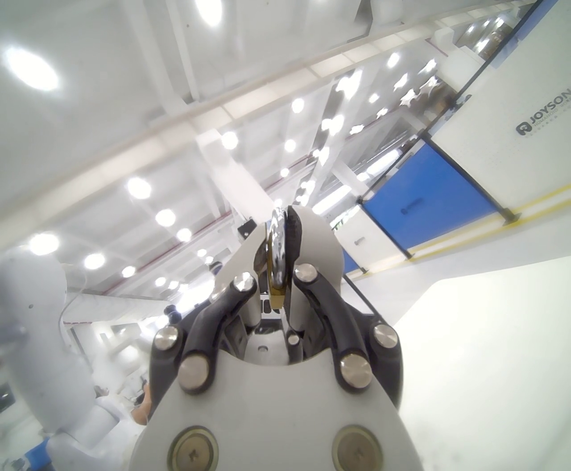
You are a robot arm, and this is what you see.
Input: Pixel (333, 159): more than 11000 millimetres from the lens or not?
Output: No.
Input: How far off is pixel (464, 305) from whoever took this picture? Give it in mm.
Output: 442
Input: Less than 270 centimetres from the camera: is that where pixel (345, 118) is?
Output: No.
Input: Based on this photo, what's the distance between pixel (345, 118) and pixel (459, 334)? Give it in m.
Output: 4.012
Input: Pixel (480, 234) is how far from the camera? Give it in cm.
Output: 207.1
